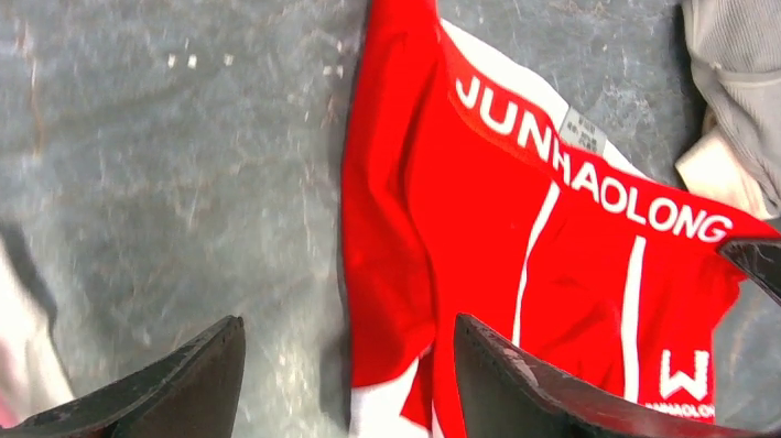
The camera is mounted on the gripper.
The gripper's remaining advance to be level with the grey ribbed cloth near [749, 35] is 0.214 m.
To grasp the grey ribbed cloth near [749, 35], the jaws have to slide right.
